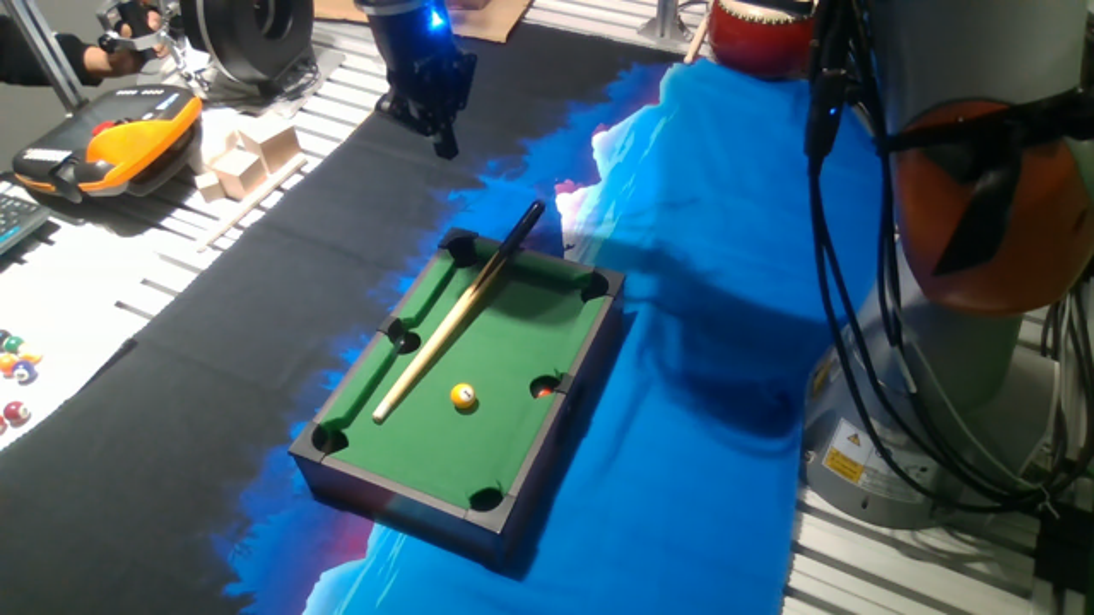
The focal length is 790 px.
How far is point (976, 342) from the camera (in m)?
0.52
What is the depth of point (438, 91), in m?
0.78
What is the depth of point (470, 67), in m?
0.80
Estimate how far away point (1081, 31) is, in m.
0.44
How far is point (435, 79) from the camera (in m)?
0.76
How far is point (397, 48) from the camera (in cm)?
71.6
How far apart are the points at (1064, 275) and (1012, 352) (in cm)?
6.8
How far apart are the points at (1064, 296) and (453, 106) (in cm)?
55.8
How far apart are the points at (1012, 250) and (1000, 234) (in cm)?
1.2
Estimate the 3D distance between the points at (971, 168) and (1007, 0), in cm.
9.3
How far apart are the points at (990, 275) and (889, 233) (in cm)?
7.4
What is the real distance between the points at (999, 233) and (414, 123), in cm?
51.5
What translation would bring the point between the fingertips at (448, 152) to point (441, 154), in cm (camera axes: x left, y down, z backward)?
0.5, 0.5, 1.8
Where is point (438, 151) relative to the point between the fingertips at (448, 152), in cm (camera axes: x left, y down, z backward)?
0.8, 0.2, 1.9
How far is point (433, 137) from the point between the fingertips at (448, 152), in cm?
3.1
